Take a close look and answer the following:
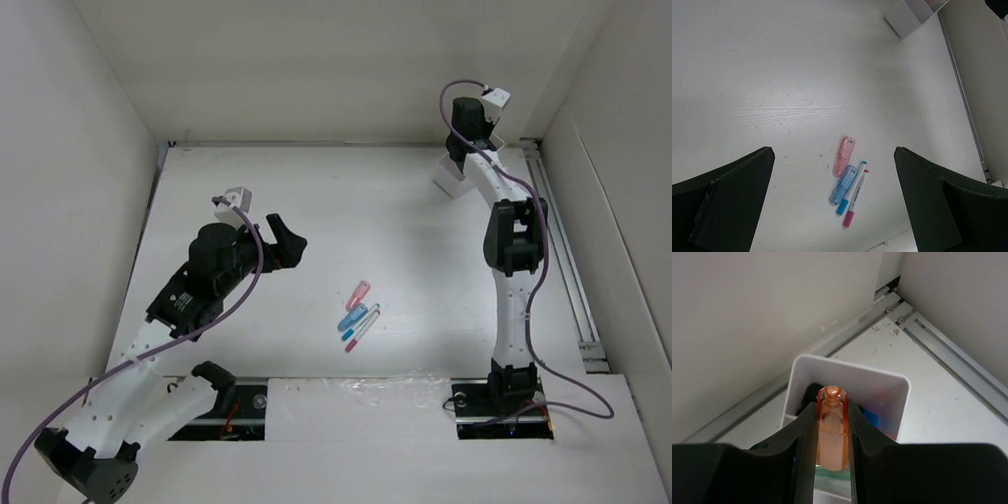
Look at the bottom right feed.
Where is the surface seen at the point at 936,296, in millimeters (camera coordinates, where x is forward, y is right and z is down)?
(335, 156, -135)

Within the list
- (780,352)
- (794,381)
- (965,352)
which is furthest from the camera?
(965,352)

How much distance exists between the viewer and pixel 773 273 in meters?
0.185

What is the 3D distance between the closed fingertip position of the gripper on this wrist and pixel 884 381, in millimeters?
51

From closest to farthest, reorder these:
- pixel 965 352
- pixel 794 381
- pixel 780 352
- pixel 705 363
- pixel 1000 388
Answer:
pixel 794 381, pixel 705 363, pixel 780 352, pixel 1000 388, pixel 965 352

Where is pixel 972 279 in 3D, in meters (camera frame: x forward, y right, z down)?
(0.276, 0.176, -0.135)

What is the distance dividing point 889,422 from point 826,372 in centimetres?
7.9

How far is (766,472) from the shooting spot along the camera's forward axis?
5.0 cm

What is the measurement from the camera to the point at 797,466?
75 millimetres

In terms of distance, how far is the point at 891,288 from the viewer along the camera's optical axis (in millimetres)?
392

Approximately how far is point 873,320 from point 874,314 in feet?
0.051

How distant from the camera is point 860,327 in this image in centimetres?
35.1

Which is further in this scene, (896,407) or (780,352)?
(780,352)

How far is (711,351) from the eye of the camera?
201mm

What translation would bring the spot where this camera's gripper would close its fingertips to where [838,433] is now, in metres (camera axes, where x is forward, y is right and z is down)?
(0.003, 0.003, 0.020)

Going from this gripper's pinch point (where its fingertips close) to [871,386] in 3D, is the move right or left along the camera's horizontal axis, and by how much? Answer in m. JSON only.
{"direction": "right", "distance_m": 0.033}

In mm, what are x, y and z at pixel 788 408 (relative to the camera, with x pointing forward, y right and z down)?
(177, -45, 24)

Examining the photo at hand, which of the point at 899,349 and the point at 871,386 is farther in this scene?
the point at 899,349

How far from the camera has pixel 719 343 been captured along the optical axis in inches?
7.91

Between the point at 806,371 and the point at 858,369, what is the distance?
47 mm

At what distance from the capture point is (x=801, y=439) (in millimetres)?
84

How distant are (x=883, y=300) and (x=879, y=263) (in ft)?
0.346

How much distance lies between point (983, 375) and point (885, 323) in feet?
0.572

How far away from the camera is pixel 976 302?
28.9 cm

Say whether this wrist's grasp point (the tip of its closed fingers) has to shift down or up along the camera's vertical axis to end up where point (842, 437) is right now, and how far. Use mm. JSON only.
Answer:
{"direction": "down", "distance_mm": 24}

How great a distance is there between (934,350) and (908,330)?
0.177 feet

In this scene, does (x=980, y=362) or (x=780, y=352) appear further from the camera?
(x=980, y=362)
